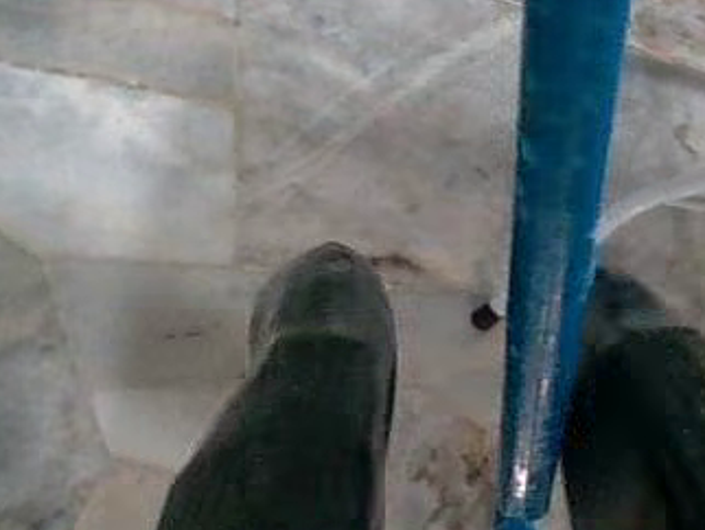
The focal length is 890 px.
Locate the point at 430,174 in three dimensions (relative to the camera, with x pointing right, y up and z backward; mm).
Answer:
(80, 93, -924)

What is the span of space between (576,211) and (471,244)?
0.914m

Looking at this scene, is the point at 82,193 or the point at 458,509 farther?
the point at 458,509

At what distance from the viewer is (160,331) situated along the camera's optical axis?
85.9 cm

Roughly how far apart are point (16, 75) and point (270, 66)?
217 mm

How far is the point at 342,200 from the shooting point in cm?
89.2

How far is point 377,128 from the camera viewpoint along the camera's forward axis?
34.75 inches

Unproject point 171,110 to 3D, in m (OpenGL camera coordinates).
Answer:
(-0.160, 0.136, -0.793)

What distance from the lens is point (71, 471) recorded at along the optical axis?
0.869m

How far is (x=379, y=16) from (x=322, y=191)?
0.578 ft

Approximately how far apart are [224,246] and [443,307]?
0.264m

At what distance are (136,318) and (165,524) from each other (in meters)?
0.802

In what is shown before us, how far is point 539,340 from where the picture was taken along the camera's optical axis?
70mm

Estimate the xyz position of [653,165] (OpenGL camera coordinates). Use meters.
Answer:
(0.358, 0.118, -1.050)

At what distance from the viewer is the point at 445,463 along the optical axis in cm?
105.5

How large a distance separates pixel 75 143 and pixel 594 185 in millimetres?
756

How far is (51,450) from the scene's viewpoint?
85.5 cm

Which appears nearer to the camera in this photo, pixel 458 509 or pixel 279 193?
pixel 279 193

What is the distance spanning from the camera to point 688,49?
1.018m

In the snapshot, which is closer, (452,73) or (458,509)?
(452,73)

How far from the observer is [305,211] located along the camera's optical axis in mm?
878
